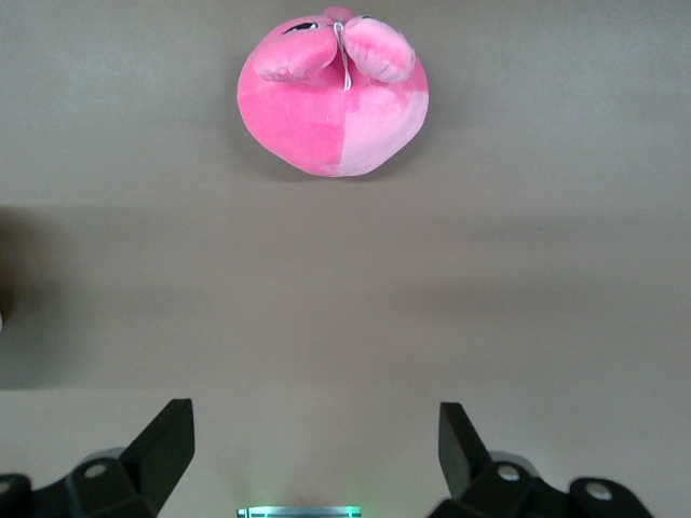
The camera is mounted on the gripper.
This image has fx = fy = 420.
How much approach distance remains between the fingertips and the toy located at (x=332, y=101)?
about 0.19m
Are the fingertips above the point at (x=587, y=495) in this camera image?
yes
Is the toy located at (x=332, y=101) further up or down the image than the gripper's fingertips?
up
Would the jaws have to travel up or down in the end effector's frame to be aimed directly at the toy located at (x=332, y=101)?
up
